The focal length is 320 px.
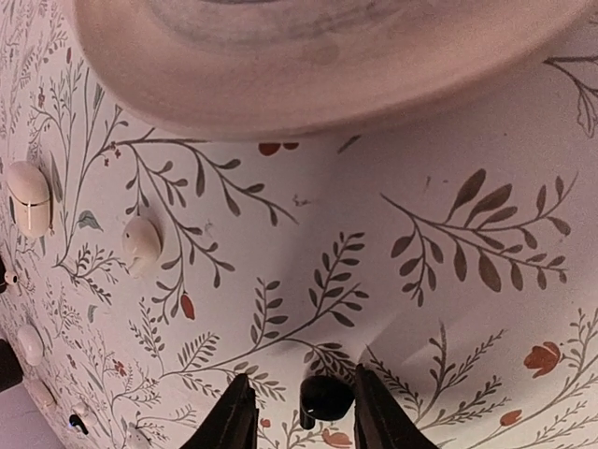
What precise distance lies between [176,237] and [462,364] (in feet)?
0.349

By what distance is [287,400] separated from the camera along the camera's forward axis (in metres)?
0.109

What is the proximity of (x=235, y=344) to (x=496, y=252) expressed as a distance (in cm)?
9.4

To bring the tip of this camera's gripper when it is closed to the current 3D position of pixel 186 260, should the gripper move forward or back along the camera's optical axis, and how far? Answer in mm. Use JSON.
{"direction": "forward", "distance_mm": 20}

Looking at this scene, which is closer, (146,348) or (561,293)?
(561,293)

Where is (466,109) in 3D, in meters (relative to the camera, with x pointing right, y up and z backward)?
(0.040, 0.027, -0.066)

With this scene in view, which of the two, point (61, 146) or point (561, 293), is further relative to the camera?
point (61, 146)

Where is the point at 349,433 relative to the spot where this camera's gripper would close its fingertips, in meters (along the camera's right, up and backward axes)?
(0.017, -0.027, -0.008)

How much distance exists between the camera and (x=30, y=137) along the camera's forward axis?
0.166 m

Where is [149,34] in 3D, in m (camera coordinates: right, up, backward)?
(-0.051, 0.064, -0.087)

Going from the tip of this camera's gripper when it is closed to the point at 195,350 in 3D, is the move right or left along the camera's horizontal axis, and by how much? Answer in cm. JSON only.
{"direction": "left", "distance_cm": 4.6}

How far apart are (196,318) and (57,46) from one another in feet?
0.589

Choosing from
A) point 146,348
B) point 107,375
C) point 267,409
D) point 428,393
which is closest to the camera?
point 428,393

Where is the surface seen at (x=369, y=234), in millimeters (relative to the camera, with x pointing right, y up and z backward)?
(18, -3, -83)

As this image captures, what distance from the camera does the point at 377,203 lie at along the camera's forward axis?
3.16 inches

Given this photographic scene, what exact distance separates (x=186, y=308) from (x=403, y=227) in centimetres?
9.0

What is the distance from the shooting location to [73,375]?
0.225 m

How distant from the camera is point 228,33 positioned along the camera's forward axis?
0.078 meters

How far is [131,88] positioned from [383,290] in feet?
0.301

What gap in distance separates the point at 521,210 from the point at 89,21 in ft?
0.483

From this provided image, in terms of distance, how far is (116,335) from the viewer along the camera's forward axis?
0.511 ft

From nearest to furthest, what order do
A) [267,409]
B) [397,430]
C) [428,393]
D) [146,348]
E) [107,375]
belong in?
[397,430] → [428,393] → [267,409] → [146,348] → [107,375]

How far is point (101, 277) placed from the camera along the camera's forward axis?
147 millimetres

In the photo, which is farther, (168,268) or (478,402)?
(168,268)

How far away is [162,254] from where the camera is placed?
0.119 m

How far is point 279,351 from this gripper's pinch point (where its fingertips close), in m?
0.016

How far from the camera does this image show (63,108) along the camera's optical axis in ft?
0.450
